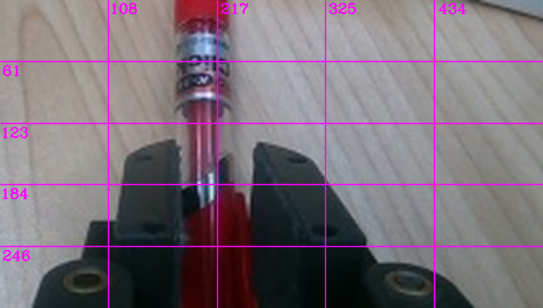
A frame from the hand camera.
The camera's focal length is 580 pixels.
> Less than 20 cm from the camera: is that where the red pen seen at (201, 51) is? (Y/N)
Y
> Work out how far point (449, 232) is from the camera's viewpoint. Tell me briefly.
About 12.3 cm.
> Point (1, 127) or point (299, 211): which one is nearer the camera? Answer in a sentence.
Point (299, 211) is closer to the camera.
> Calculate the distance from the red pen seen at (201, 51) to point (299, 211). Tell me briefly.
Straight line: 3.9 cm.
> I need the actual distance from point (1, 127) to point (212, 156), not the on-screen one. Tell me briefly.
Somewhere around 4.9 cm.
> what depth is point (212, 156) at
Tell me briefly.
Approximately 9.8 cm.
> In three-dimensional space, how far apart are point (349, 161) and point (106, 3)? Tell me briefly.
About 6.5 cm, straight-line.
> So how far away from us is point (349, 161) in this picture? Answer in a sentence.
That's 12.5 cm.
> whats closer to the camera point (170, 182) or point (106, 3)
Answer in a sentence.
It's point (170, 182).
